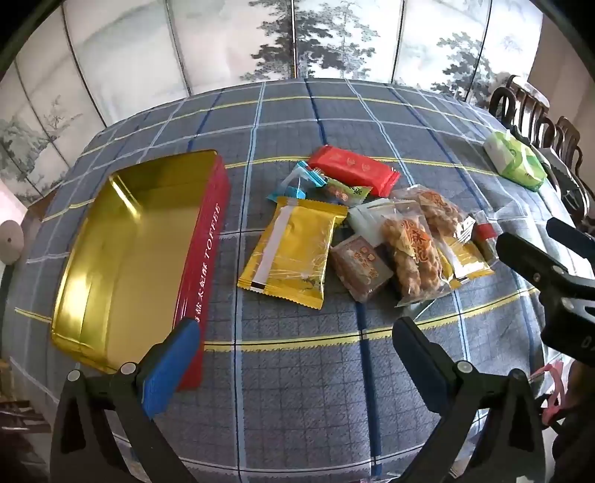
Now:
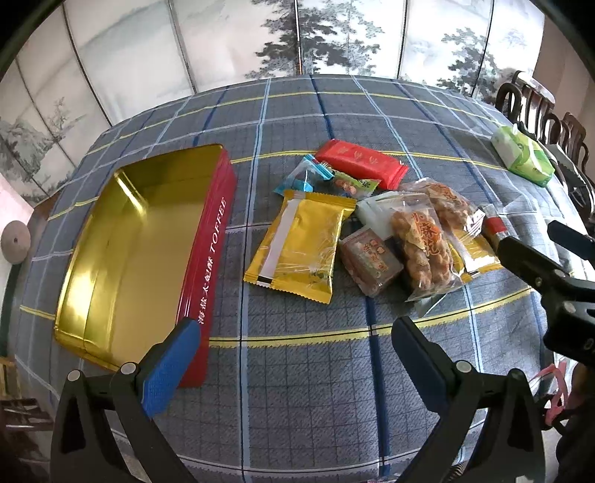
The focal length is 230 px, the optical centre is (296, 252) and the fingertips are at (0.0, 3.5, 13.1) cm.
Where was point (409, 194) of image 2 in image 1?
[401, 201]
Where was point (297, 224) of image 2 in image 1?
[289, 231]
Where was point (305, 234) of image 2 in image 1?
[297, 241]
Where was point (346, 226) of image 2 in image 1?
[338, 233]
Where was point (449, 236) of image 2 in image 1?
[439, 243]
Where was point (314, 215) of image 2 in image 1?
[307, 222]
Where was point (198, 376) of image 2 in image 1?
[194, 379]
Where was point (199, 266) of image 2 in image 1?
[194, 271]
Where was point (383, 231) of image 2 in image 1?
[373, 238]
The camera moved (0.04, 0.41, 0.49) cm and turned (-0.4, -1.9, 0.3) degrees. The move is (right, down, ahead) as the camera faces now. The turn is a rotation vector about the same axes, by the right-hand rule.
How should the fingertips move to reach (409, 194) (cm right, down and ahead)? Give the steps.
Same point in image 1: (401, 201)
Lens distortion: too large to triangulate
Estimated depth ≈ 19.2 cm
Right of the camera ≈ 10.7 cm
Down from the camera ≈ -5.5 cm
From the fingertips = (right, down, depth) - fingertips = (10.7, -5.5, 19.2) - (0.0, 3.5, 13.1) = (10.7, -9.0, 6.1) cm
Between the fingers? no
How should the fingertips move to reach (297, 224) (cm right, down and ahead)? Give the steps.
Same point in image 1: (289, 231)
Lens distortion: small
With the camera's turn undone = (289, 231) rotated by (0.4, 1.9, -0.3) degrees = (297, 229)
Shift in y = 229 - 224 = 5 px, too small to triangulate
Estimated depth ≈ 19.7 cm
Right of the camera = (x - centre x) · depth / focal length = (297 - 296) · 19.7 / 230 = 0.1 cm
Down from the camera = (y - centre y) · depth / focal length = (224 - 252) · 19.7 / 230 = -2.4 cm
From the fingertips = (right, down, depth) - fingertips = (0.1, -2.4, 19.7) - (0.0, 3.5, 13.1) = (0.1, -5.9, 6.6) cm
Between the fingers? no
